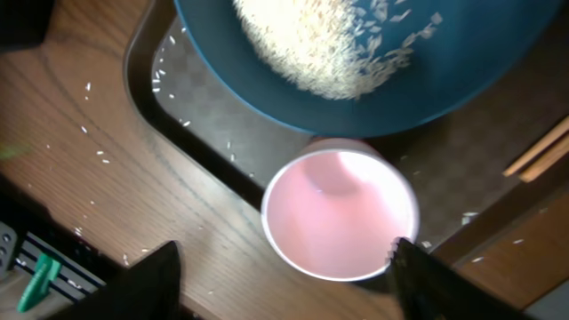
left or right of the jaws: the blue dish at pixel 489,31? right
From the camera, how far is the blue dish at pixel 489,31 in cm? 15.6
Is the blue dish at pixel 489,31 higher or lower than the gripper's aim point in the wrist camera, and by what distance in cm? up by 7.0
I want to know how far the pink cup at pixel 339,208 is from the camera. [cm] 21.4
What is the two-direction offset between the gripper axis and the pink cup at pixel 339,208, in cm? right by 4.2 / down by 5.2
